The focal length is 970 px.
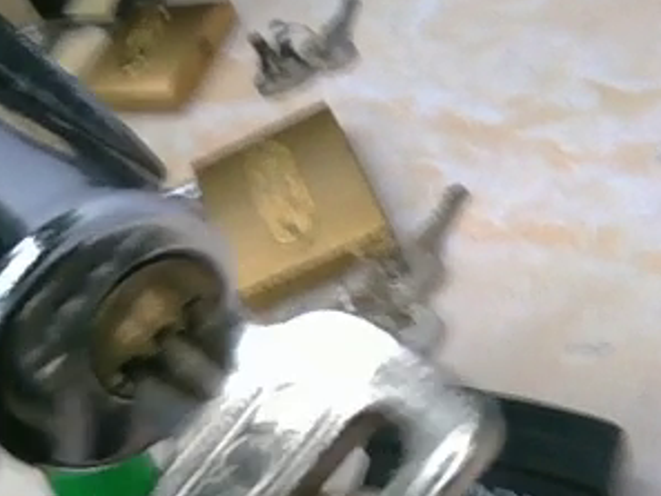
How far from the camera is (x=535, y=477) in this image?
0.667ft

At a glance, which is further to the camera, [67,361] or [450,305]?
[450,305]

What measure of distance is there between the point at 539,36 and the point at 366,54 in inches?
2.41

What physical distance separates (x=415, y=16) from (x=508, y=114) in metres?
0.069

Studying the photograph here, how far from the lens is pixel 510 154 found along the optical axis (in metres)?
0.306

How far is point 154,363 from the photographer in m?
0.066

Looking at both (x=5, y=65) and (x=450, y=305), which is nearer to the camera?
(x=5, y=65)

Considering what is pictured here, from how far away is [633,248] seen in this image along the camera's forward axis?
0.268 m

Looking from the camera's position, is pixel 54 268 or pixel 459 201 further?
pixel 459 201

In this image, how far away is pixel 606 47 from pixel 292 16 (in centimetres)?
12.7

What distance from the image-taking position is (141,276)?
2.44 inches

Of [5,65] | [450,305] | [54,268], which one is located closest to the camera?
[54,268]

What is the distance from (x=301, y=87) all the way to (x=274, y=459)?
0.962 ft

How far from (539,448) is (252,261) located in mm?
114

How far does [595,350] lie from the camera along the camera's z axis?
0.823 ft

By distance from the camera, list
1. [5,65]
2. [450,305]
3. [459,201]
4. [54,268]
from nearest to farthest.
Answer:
[54,268]
[5,65]
[450,305]
[459,201]

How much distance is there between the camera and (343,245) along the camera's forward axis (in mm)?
285

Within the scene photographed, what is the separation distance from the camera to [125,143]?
99 millimetres

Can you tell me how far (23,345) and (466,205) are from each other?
0.247 m

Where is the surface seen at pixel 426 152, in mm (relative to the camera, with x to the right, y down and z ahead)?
(29, -30, 318)

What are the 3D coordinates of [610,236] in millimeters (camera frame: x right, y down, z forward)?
(75, -2, 274)

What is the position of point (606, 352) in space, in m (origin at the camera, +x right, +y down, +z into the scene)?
(0.069, 0.027, 0.249)

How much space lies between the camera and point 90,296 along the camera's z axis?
0.197ft
